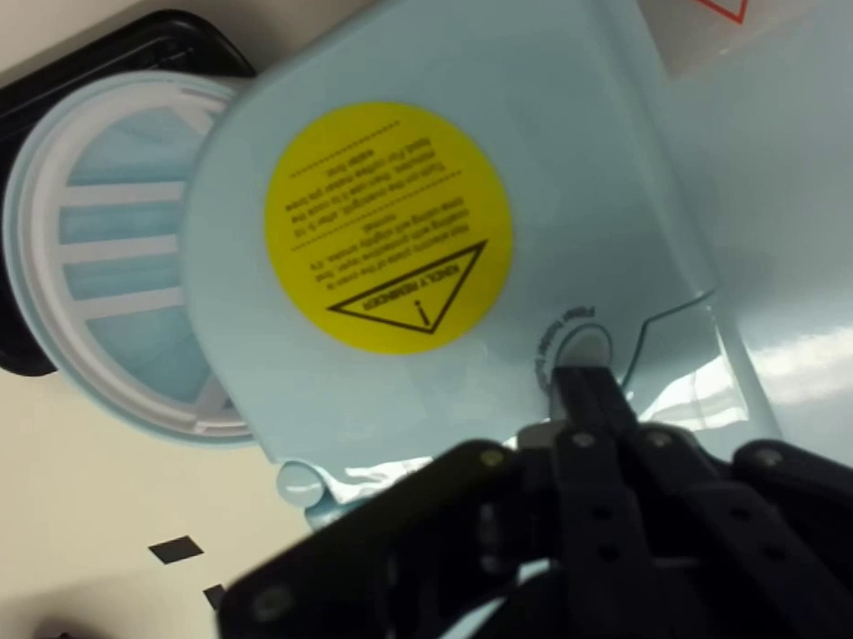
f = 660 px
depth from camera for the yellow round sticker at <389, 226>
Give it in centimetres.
approximately 16.9 centimetres
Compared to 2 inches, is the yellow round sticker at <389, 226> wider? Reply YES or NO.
YES
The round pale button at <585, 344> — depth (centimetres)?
approximately 17.2 centimetres
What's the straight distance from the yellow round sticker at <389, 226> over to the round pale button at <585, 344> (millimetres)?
approximately 59 millimetres
